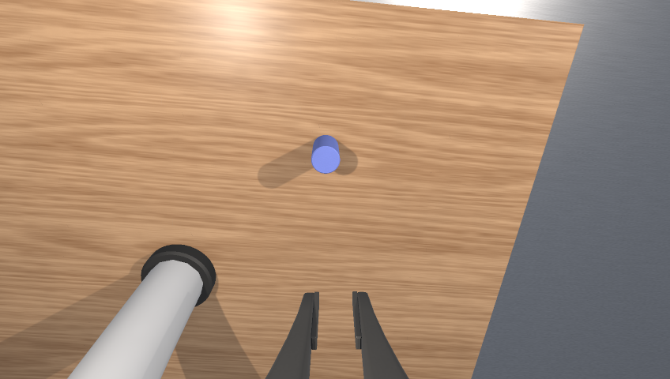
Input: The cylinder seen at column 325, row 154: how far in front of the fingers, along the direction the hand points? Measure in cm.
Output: 24
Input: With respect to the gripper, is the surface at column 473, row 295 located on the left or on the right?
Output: right
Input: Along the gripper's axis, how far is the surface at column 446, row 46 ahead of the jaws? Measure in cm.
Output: 30
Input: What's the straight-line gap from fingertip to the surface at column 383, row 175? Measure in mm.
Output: 308
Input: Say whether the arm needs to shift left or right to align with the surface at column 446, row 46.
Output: right
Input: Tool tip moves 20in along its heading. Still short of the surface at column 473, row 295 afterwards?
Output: no
